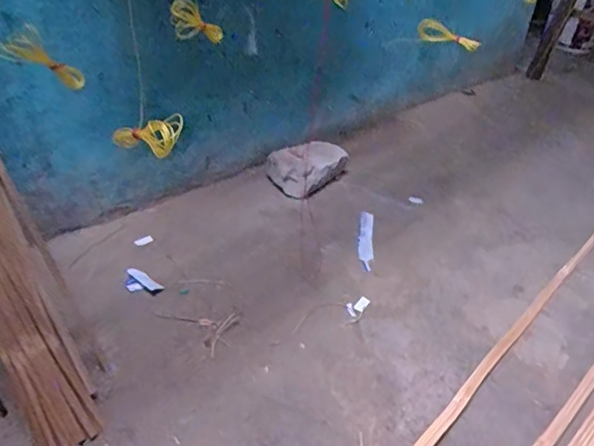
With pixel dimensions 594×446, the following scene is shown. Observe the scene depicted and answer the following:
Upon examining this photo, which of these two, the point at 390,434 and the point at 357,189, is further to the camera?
the point at 357,189

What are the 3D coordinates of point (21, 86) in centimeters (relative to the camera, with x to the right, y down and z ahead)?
(-42.2, -21.0, 80.7)

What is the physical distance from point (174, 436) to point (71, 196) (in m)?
0.55

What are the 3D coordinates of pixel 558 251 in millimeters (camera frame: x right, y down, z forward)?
(615, 67, 1162)

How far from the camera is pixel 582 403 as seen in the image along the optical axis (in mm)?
812

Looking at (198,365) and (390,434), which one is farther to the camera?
(198,365)

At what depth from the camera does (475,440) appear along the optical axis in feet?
2.52

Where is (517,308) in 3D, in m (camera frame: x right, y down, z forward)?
(0.453, 0.174, 1.018)

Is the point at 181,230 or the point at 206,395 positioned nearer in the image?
the point at 206,395

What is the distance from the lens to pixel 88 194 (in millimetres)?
1086

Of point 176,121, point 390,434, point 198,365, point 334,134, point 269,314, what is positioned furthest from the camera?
point 334,134

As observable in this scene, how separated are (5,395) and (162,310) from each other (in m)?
0.27

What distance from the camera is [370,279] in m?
1.05

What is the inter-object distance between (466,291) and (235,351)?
0.50 metres

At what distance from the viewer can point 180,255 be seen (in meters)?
1.07

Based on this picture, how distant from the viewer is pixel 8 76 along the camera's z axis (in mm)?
766

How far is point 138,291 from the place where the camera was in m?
0.97

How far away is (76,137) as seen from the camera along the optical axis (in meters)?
0.98

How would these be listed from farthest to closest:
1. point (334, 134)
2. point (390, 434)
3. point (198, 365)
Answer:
1. point (334, 134)
2. point (198, 365)
3. point (390, 434)

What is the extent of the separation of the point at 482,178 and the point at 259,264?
0.73 metres

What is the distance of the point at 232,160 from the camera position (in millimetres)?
1284

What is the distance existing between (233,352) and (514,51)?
172.6 centimetres

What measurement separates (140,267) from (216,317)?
7.70 inches
